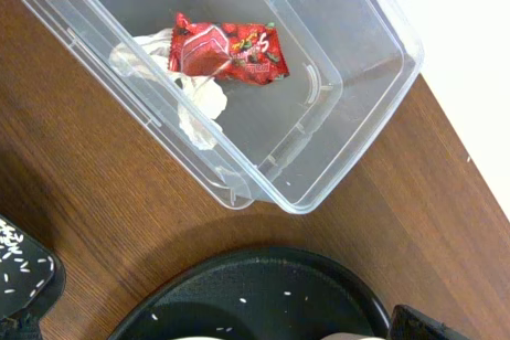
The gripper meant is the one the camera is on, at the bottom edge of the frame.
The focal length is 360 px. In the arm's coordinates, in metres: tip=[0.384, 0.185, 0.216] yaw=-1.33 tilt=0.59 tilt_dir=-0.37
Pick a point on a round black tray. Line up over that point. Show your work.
Round black tray: pixel (308, 298)
Going straight down, the gripper lands at: (121, 242)
Offset right in the image ≈ 0.190 m
Offset up in the image ≈ -0.064 m
Image right, in the arm's axes = (cos(yaw), sin(yaw)) = (cos(-1.33), sin(-1.33)) = (0.238, -0.971)
Image up, in the arm's axes = (-sin(yaw), cos(yaw)) = (0.971, 0.238)
Move = offset right · image right + offset up · image up = 0.190 · (0.238, -0.971) + (-0.064) · (0.971, 0.238) = (-0.017, -0.200) m
New position = tip + move = (0.384, 0.185) + (-0.017, -0.200) = (0.367, -0.015) m
Length of the move = √((-0.017)² + (-0.200)²) = 0.201 m
Lined up before moving (within 0.02 m)? 0.201 ≥ 0.02, so no
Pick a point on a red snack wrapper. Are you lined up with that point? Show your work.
Red snack wrapper: pixel (227, 50)
Going straight down, the gripper lands at: (121, 242)
Offset right in the image ≈ 0.083 m
Offset up in the image ≈ 0.165 m
Image right, in the arm's axes = (cos(yaw), sin(yaw)) = (cos(-1.33), sin(-1.33)) = (0.238, -0.971)
Image up, in the arm's axes = (-sin(yaw), cos(yaw)) = (0.971, 0.238)
Move = offset right · image right + offset up · image up = 0.083 · (0.238, -0.971) + 0.165 · (0.971, 0.238) = (0.180, -0.041) m
New position = tip + move = (0.384, 0.185) + (0.180, -0.041) = (0.564, 0.144) m
Length of the move = √(0.180² + (-0.041)²) = 0.185 m
Lined up (within 0.02 m)? 0.185 ≥ 0.02, so no
